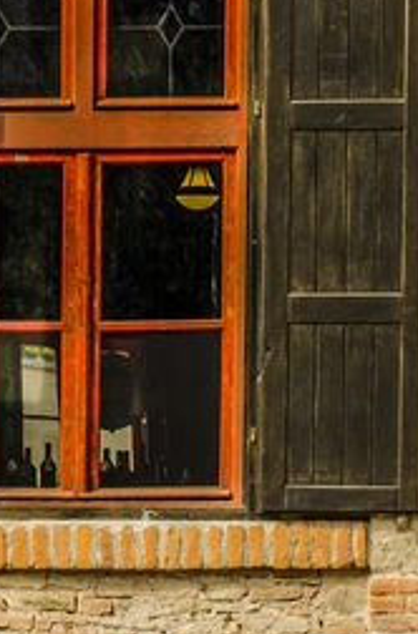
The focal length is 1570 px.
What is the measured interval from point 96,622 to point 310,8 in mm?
2073

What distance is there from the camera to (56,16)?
506 centimetres

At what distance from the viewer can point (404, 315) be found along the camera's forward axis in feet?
16.4

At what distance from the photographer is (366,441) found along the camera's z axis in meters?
5.01

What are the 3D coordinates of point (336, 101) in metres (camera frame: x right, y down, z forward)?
(0.40, -0.68, 4.94)

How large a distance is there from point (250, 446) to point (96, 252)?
80 cm

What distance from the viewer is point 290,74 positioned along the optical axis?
493 centimetres

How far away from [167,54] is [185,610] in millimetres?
1796

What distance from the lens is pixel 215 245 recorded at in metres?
5.14

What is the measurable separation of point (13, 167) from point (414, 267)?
1.33 m

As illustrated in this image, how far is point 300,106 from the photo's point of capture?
494 cm

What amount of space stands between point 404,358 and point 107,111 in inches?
48.5

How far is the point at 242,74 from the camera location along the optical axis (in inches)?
199

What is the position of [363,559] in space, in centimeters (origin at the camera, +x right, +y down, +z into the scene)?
(49, 77, 506)

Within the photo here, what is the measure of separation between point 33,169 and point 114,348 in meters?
0.64

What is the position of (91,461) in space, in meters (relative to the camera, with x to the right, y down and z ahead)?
(-0.38, 0.47, 5.13)

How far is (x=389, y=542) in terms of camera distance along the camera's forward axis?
5068 millimetres

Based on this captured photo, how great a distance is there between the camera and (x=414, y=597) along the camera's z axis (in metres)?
5.07
